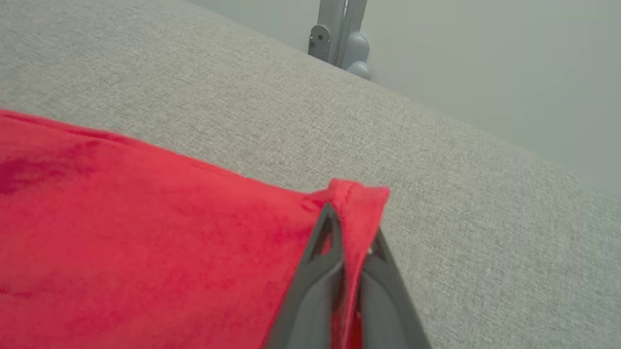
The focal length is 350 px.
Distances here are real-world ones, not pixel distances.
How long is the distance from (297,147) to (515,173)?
0.16 m

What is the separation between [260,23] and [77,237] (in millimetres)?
567

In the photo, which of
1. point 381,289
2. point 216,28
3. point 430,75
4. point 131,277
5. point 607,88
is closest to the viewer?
point 381,289

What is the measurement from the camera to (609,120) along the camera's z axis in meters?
0.45

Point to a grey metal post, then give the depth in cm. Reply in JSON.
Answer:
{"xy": [343, 0], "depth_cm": 53.3}

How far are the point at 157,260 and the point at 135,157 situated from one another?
4.9 cm

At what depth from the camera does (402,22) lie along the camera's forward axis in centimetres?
51.3

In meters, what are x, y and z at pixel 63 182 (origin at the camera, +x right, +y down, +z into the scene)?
(-0.102, 0.003, 0.148)

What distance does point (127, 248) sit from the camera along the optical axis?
0.446 ft

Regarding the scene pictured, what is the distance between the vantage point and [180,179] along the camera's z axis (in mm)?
154

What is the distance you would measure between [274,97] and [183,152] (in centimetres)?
7.8

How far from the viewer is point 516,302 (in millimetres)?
168

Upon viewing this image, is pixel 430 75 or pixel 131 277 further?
pixel 430 75

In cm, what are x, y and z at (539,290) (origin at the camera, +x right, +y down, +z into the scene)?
(12.2, 6.2, 17.5)

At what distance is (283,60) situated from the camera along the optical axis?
0.932 ft

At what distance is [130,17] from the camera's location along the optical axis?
0.28m

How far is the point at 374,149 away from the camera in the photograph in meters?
0.23

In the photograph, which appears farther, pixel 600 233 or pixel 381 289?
pixel 600 233
